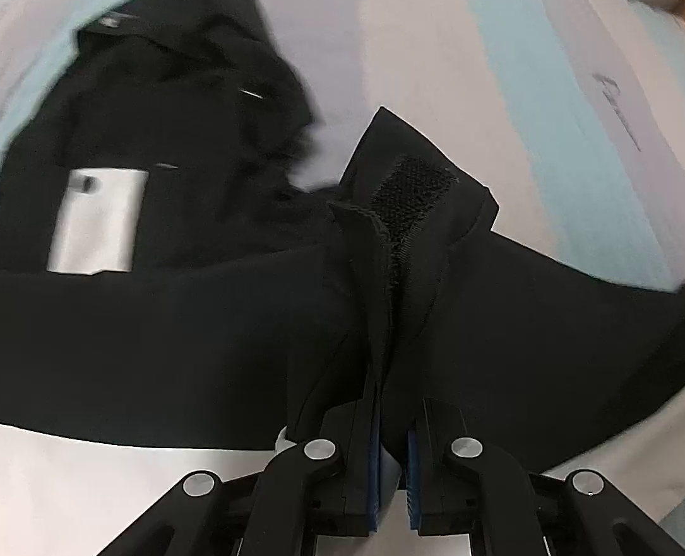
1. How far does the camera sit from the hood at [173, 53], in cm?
28.0
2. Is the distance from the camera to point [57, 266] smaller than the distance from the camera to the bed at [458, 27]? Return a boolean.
True
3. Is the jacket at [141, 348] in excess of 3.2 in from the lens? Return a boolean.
True
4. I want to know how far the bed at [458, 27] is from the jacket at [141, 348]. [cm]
44.8
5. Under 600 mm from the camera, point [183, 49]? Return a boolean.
True
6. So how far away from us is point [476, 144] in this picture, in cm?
30.7
